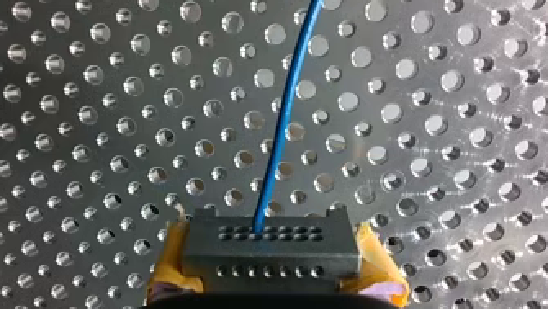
Out of the point at column 228, row 31 and the dark grey connector seen at column 272, row 239, closest to the camera is the dark grey connector seen at column 272, row 239.
